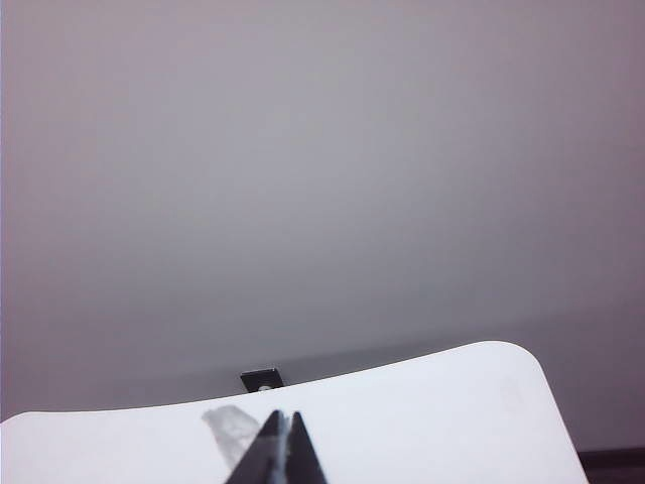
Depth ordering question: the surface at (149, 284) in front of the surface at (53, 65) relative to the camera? No
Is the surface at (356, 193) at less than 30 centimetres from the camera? No
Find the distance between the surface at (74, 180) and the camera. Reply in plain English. I'd say 81.2 centimetres.
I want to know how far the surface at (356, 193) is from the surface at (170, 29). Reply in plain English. roughly 37.0 centimetres
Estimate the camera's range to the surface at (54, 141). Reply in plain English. About 77.5 centimetres.
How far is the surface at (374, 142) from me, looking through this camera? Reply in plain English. 72.6 centimetres from the camera.
